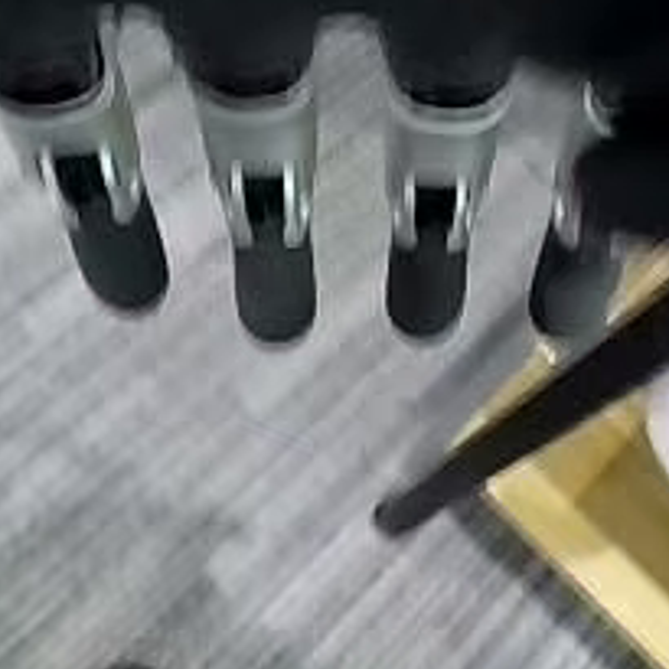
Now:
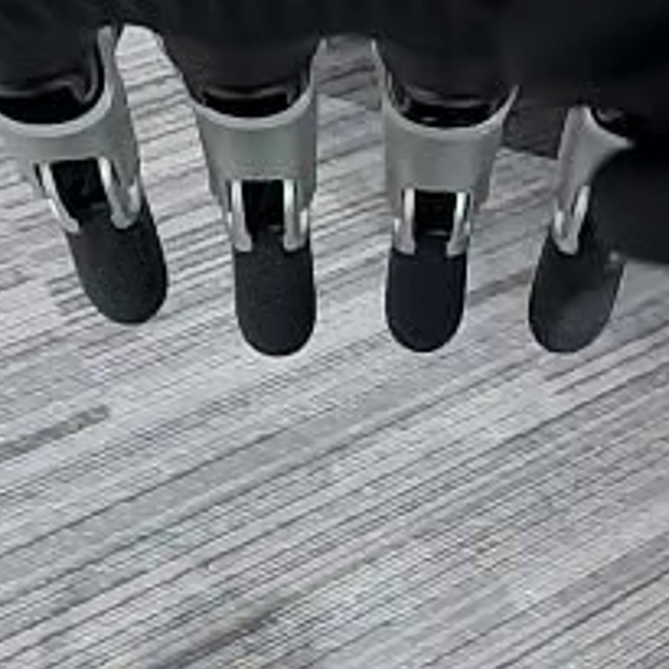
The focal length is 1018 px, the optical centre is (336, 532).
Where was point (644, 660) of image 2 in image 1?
[386, 434]
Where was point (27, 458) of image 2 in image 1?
out of view
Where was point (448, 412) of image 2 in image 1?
hidden
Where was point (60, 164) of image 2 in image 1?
on the gripper
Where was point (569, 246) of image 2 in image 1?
on the gripper
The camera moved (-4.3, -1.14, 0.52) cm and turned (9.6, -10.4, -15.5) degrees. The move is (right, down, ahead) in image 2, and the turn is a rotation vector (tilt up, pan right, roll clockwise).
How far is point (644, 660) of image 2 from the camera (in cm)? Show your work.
In image 1: (386, 434)
Lens distortion: small
Corrected for the turn = (386, 434) rotated by (-9.6, 10.4, 15.5) degrees = (575, 646)
Disparity in x = 575 - 644 = -69 px
Pixels from centre = 575 - 336 = 239 px
Depth = (focal length * move right - pixels from centre * move ahead) / disparity = (1018 * (-4.3) - 239 * 0.52) / (-69) = (-4377.4 - 124.28) / (-69) = -4501.68 / (-69) = 65.2 cm
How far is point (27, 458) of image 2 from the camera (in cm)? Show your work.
In image 1: out of view, so can't triangulate
Depth: about 61.2 cm
